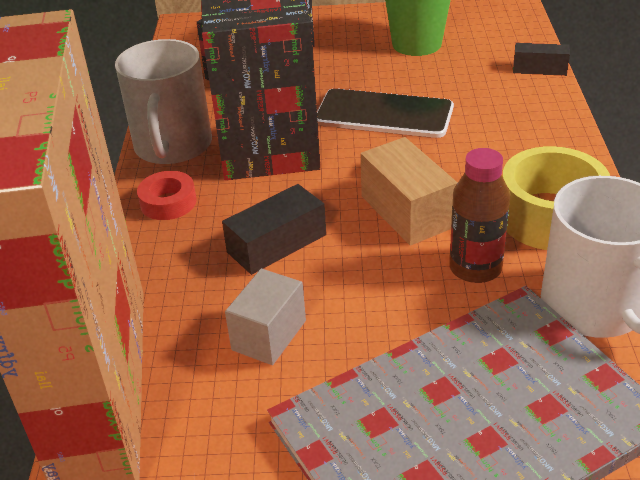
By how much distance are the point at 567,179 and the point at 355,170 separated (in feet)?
0.69

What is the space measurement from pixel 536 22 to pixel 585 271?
0.55 meters

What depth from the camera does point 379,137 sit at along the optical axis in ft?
3.16

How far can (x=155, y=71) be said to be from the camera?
0.96m

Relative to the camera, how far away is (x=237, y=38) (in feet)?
2.68

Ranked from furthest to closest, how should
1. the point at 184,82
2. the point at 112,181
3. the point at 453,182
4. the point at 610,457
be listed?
1. the point at 184,82
2. the point at 453,182
3. the point at 112,181
4. the point at 610,457

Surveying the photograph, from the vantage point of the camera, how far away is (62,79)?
54.9 cm

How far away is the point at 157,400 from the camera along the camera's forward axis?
69.9 cm

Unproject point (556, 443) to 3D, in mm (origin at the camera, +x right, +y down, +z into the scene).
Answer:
(167, 143, 630)

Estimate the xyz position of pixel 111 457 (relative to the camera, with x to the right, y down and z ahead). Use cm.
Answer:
(-14.1, 14.7, 60.4)

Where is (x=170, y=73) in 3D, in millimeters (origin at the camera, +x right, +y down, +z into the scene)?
(-162, -180, 969)

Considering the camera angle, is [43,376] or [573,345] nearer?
[43,376]

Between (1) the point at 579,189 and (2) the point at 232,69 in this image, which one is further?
(2) the point at 232,69

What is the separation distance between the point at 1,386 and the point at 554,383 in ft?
4.49

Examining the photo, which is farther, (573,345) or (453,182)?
(453,182)

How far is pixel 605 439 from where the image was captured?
63.0cm

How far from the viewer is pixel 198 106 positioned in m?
0.93

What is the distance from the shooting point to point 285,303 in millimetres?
709

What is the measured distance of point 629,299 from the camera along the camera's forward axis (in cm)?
70.0

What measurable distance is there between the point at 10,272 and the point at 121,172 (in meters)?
0.46

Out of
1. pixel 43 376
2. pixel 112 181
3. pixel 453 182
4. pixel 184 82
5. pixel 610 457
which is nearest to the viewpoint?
pixel 43 376

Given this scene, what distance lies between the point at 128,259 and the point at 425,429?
0.900ft

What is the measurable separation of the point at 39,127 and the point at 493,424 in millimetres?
373
